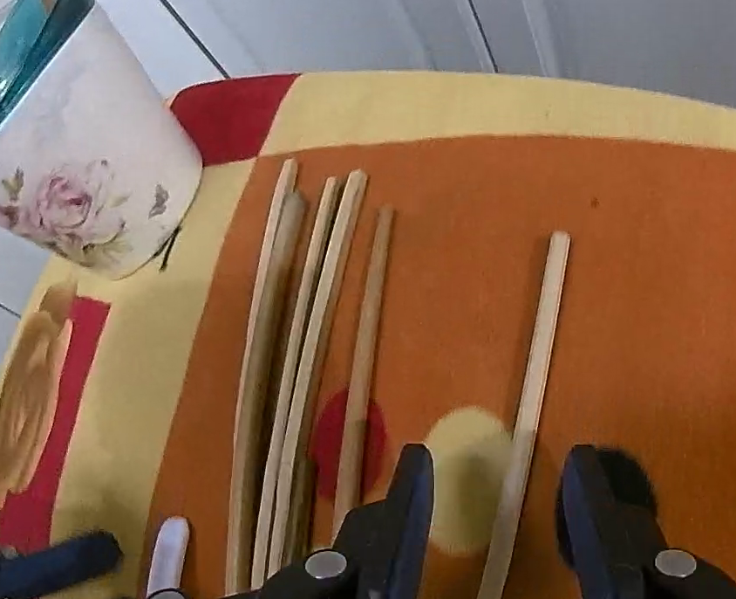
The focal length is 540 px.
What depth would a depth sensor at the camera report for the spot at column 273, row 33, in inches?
Roughly 26.2in.
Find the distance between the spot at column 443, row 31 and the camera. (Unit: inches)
Roughly 21.6in.
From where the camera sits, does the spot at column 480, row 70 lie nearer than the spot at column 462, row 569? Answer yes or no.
No.
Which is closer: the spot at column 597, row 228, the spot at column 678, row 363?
The spot at column 678, row 363.
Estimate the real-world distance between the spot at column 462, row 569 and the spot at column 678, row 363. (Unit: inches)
Roughly 3.2in.
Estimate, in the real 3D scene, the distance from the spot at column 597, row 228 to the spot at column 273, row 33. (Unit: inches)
Roughly 25.6in.
